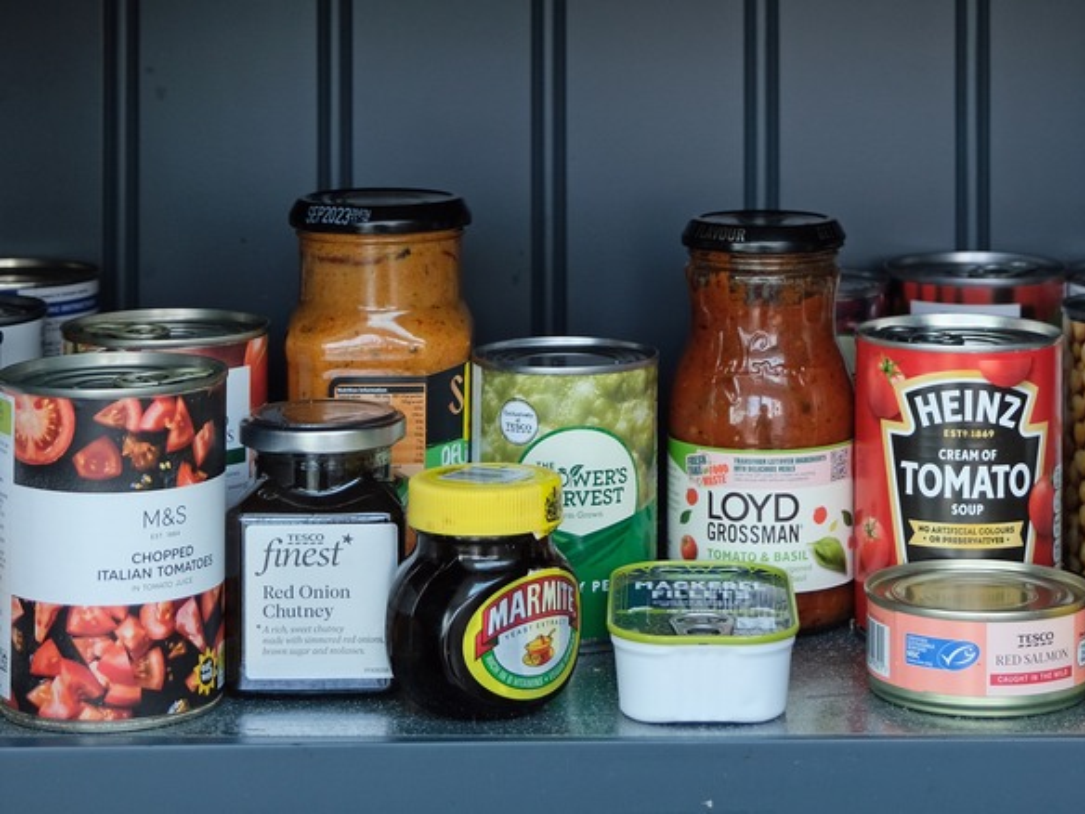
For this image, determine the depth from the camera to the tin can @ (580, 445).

About 1.208 m

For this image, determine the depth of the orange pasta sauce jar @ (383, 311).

About 1.234 m

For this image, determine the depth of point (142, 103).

About 1.367 m

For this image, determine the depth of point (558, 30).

About 1.371 m

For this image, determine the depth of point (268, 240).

About 1.381 m

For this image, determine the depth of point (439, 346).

About 1.239 m

